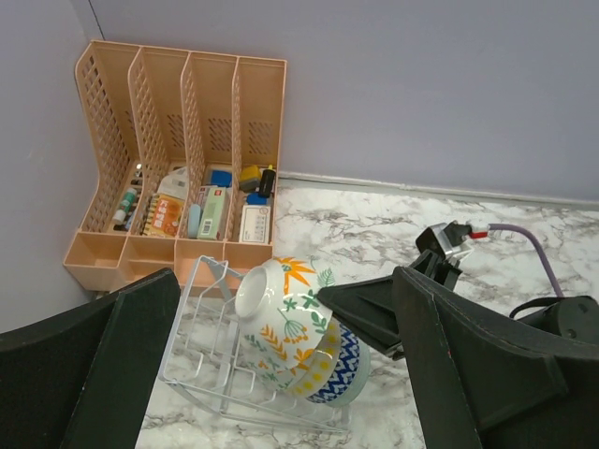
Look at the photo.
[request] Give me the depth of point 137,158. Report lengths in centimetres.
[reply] I'd estimate 79.3 cm.
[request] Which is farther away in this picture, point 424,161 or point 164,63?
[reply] I'd go with point 424,161.
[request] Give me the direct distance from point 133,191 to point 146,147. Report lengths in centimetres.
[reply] 11.9 cm
